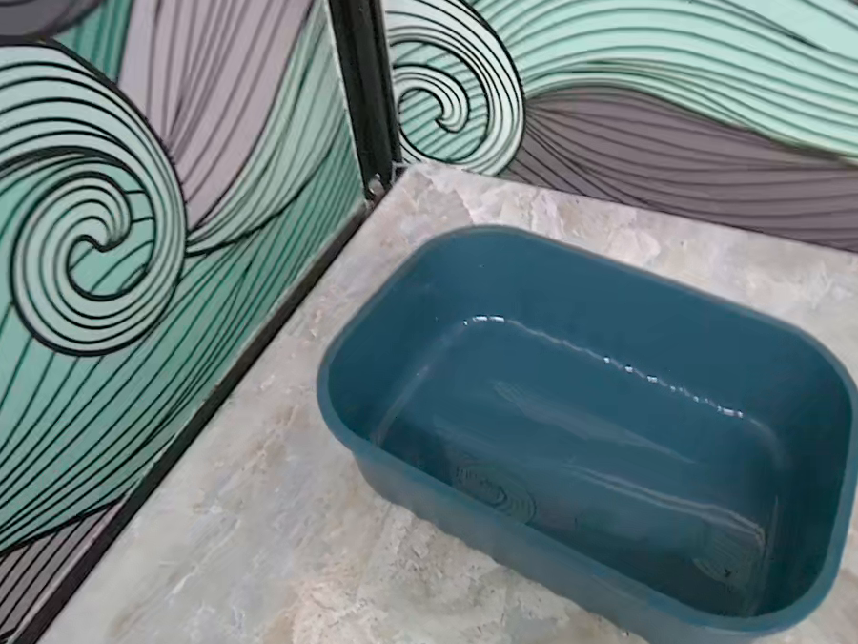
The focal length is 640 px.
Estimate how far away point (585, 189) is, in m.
0.539
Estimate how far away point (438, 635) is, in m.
0.290
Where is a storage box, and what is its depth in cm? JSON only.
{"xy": [592, 436], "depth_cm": 36.0}
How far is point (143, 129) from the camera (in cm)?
34.7
